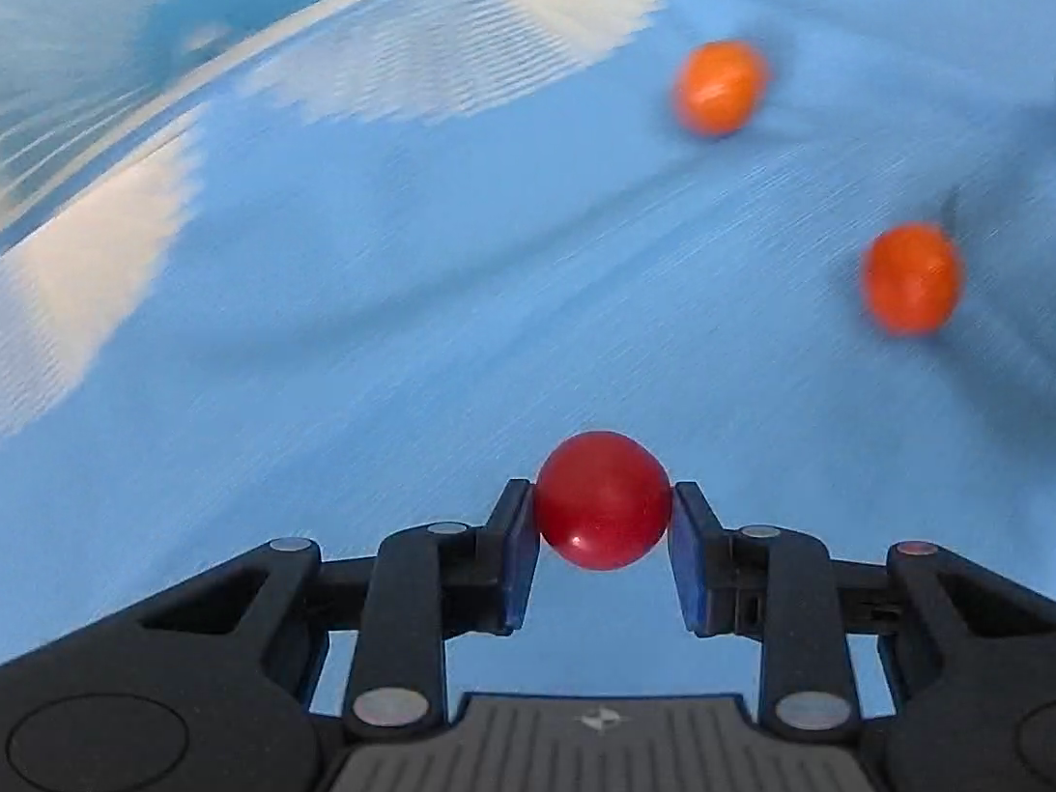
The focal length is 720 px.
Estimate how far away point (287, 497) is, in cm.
23.3
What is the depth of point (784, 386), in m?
0.236
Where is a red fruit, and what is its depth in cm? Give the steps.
Pixel: (603, 496)
Endpoints: (555, 550), (647, 451)
Size in pixels = √((647 - 555)² + (550 - 451)²) = 135 px
Actual size ≈ 2.6 cm
Distance from the camera = focal length × actual size / size in pixels = 720 × 2.6 / 135 = 13.9 cm
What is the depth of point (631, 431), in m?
0.234
